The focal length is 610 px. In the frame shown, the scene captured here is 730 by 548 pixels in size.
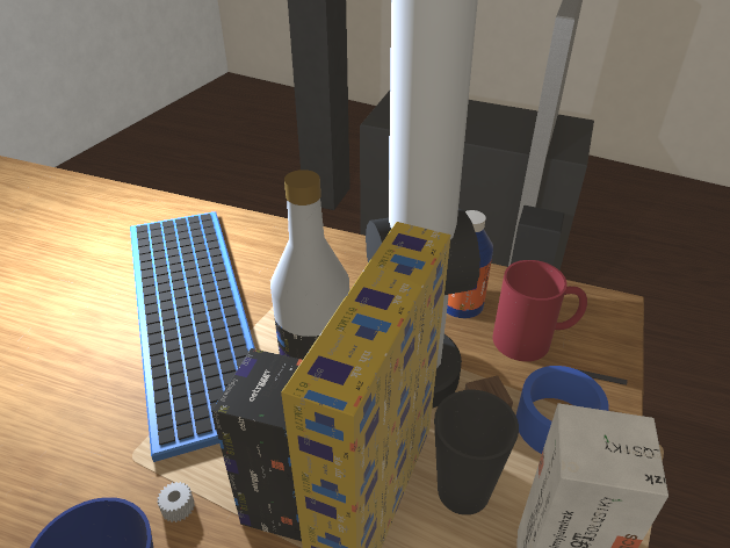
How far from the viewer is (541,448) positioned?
652 mm

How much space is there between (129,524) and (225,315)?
320 mm

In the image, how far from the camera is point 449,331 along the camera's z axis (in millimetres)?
803

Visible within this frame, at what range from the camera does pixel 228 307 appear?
2.688 feet

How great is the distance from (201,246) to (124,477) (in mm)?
369

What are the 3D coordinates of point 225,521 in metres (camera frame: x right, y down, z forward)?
(-0.135, 0.242, 0.605)

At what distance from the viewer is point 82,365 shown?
0.764 meters

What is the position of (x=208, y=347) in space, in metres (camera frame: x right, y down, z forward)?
(-0.191, 0.090, 0.760)

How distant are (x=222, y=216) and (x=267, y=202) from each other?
5.604ft

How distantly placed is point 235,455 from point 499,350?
0.383 meters

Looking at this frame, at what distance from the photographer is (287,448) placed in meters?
0.491

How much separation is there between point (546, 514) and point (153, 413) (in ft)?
1.440

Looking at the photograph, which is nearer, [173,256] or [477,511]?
[477,511]

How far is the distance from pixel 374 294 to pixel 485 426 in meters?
0.231

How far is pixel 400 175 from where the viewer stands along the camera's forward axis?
544 millimetres

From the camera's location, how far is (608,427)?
0.444 metres

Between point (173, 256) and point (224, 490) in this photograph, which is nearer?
point (224, 490)

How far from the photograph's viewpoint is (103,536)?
53.6 cm

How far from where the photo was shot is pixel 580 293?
28.85 inches

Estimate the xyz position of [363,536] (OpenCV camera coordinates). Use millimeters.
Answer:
(-1, 210, 488)
